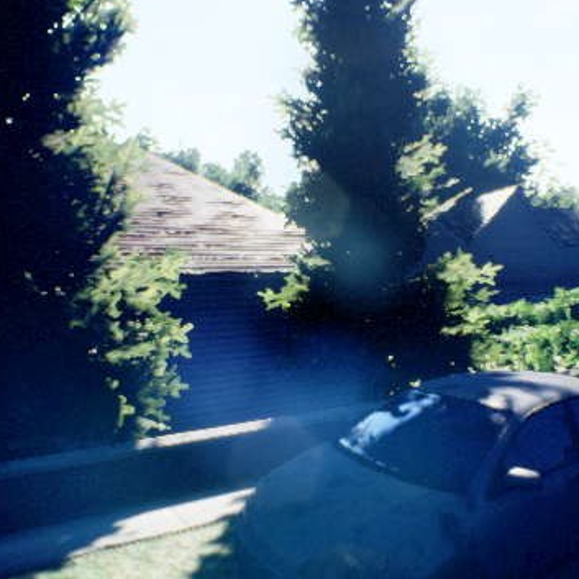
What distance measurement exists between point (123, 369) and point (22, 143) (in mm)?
3682

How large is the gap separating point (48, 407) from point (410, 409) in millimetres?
5211

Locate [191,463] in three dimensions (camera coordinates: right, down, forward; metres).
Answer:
(-1.38, 2.45, 7.26)

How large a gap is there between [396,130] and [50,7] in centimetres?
635

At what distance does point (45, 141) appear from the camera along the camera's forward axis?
8.18 m

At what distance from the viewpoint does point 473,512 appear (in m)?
3.68

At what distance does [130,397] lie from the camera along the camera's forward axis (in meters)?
7.24

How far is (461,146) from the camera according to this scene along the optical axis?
57069 millimetres

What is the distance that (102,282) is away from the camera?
7496mm

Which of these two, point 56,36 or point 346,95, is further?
point 346,95

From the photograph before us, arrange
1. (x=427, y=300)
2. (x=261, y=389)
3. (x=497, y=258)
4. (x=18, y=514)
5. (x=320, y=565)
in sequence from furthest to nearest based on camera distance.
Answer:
(x=497, y=258), (x=261, y=389), (x=427, y=300), (x=18, y=514), (x=320, y=565)

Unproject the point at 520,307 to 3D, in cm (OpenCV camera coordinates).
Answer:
(1193, 98, 2684)

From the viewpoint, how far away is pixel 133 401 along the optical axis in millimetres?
7268

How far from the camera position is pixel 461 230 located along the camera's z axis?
3963 centimetres

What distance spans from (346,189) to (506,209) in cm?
3453

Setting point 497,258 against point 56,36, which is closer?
point 56,36

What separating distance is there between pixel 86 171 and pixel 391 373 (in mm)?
6485

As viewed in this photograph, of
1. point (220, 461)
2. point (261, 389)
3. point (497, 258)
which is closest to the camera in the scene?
point (220, 461)

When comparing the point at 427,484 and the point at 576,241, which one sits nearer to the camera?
the point at 427,484

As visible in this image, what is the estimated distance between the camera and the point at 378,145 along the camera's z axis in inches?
392

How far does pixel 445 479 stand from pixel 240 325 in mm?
8547

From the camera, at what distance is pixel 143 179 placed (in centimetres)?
1470

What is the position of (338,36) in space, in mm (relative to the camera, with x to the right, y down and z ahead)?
(1003, -5068, 10868)
